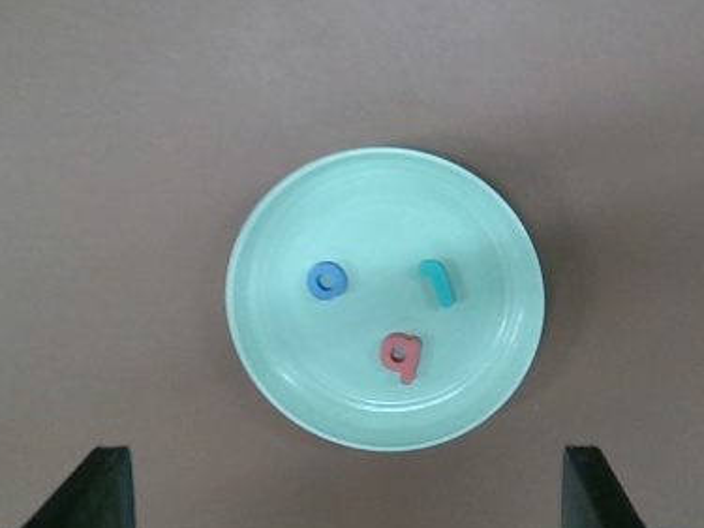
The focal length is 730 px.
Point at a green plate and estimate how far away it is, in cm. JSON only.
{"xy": [434, 254], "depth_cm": 46.6}
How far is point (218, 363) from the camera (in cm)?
49.2
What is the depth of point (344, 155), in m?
0.434
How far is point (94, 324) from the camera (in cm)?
49.1
